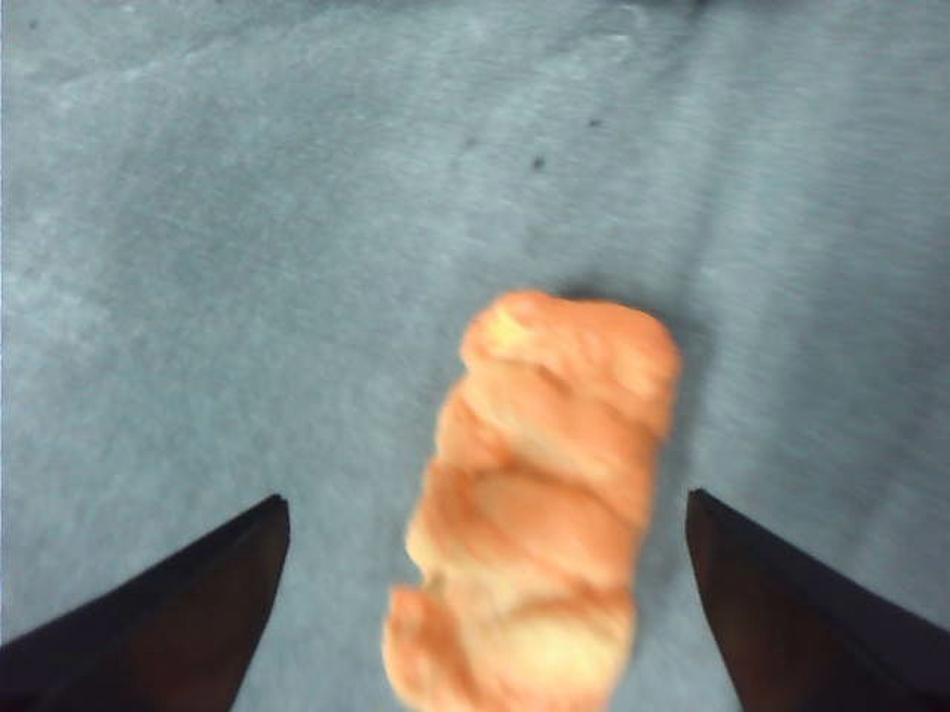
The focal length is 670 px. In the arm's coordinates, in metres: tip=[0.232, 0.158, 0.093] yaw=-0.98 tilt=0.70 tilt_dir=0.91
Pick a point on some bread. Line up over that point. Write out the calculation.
Bread: at (535, 512)
Going straight down, the gripper lands at: (523, 521)
Error right in the picture: about 0.003 m
Error up in the picture: about 0.002 m
Picture right, in the arm's axes = (cos(yaw), sin(yaw)) = (cos(-0.98), sin(-0.98)) = (0.557, -0.830)
Picture up, in the arm's axes = (-sin(yaw), cos(yaw)) = (0.830, 0.557)
Move = error right * picture right + error up * picture up = 0.003 * (0.557, -0.830) + 0.002 * (0.830, 0.557) = (0.003, -0.001) m
New position = tip + move = (0.232, 0.158) + (0.003, -0.001) = (0.235, 0.157) m
Length of the move = sqrt(0.003^2 + (-0.001)^2) = 0.003 m
Lined up before the move (within 0.02 m)? 0.003 < 0.02, so yes
